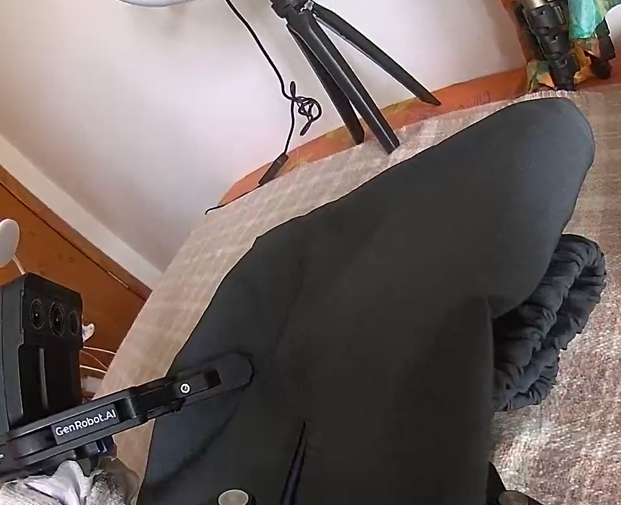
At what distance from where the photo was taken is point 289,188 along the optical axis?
46.4cm

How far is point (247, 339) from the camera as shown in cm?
17.7

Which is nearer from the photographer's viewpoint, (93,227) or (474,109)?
(474,109)

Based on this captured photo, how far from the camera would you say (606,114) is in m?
0.193

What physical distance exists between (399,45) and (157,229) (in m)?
1.180

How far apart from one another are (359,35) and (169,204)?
895mm

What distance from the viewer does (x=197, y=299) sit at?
448 millimetres

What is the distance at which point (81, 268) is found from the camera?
63.49 inches

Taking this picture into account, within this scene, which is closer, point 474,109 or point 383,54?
point 474,109

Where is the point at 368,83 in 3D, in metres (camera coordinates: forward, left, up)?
(0.441, -0.061, 0.203)

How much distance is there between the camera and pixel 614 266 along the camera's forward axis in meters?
0.133

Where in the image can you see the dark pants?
[395,286]

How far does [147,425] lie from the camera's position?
335 mm

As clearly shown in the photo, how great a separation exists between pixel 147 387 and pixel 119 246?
1837 millimetres

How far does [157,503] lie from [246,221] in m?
0.387

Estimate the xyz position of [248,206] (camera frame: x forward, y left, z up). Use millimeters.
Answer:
(548, 86, 65)

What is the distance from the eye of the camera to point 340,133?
0.513m

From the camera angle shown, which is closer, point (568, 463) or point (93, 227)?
point (568, 463)
